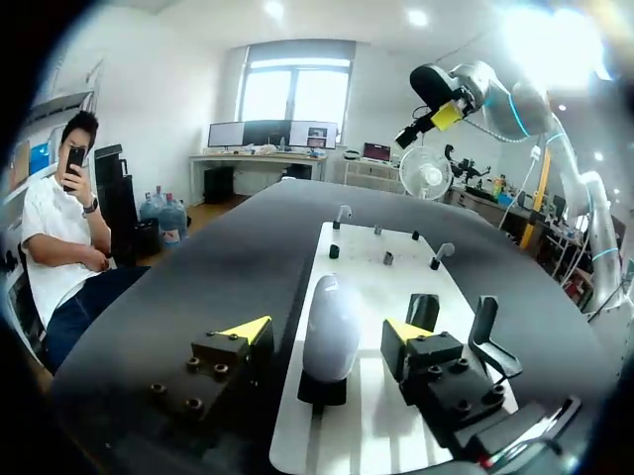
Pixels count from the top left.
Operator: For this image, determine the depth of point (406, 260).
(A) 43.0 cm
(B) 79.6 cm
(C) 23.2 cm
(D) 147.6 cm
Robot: C
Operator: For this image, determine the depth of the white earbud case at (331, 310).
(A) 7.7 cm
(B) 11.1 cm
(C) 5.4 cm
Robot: A
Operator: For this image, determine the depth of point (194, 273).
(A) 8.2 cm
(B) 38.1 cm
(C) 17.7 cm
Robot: C
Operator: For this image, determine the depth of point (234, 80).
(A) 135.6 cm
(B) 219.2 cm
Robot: B
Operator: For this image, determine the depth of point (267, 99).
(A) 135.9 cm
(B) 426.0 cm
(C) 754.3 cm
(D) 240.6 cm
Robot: D
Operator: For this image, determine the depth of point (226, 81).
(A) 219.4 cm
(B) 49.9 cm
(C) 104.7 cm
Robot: A
